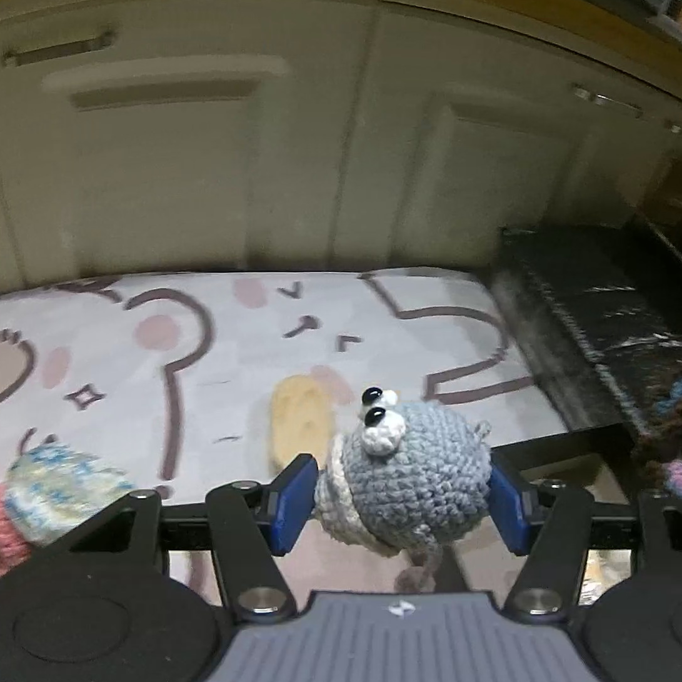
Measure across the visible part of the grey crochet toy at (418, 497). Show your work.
True size ≈ 4.9 cm
Edges: (326, 461), (480, 521)
Apparent size = √((480 - 326)² + (521 - 461)²) = 165 px
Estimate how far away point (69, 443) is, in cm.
29.6
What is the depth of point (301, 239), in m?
0.475
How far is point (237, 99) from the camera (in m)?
0.339
